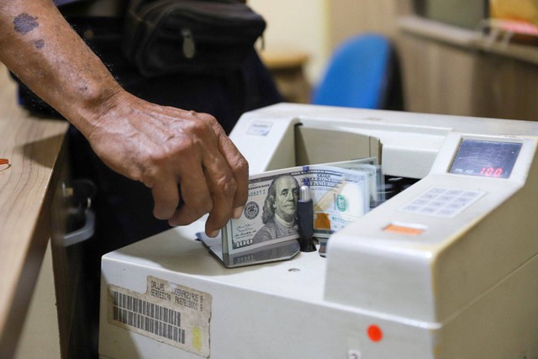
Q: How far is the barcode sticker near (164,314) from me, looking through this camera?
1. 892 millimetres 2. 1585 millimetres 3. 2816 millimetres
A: 1. 892 millimetres
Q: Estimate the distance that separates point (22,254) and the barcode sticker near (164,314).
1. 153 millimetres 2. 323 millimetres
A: 1. 153 millimetres
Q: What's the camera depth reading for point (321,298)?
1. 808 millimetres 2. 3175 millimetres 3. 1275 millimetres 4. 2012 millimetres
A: 1. 808 millimetres
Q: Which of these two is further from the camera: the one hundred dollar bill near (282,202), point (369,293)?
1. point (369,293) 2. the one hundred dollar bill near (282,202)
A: 2. the one hundred dollar bill near (282,202)
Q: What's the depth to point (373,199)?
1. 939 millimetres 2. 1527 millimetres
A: 1. 939 millimetres
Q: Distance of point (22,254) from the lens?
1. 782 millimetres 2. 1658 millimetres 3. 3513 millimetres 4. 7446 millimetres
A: 1. 782 millimetres
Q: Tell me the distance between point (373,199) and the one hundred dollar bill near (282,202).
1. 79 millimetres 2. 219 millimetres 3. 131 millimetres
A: 1. 79 millimetres
